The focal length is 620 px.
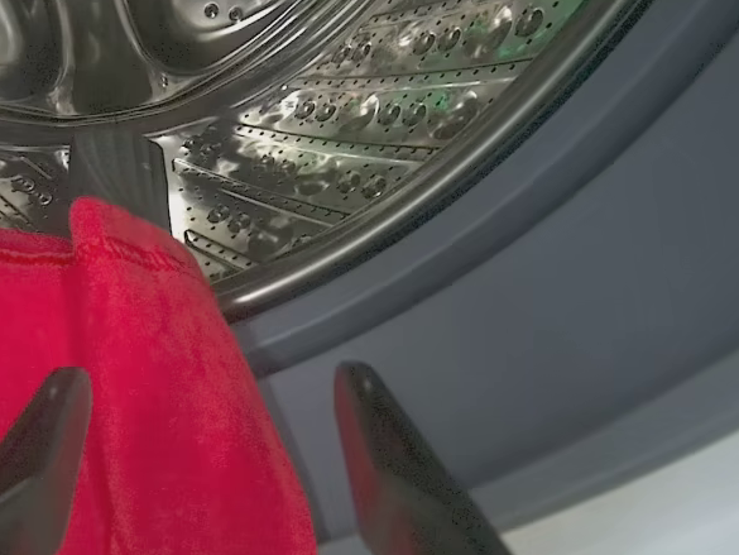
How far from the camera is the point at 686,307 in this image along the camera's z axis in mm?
108

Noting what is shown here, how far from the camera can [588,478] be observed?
0.121 metres

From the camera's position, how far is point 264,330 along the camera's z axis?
6.87 inches

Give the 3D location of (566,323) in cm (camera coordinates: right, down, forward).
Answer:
(3.4, 0.8, 12.2)

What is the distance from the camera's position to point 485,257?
139 mm

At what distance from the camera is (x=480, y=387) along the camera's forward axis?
13.2cm

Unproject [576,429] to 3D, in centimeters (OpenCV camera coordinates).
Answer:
(3.4, 2.6, 11.7)

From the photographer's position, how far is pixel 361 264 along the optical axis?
6.43 inches

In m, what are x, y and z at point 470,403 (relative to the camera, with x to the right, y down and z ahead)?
(0.019, 0.025, 0.132)

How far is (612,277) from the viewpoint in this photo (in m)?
0.117

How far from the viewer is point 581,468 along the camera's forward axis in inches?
4.70

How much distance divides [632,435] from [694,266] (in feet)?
0.095

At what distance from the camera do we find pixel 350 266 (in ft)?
0.543
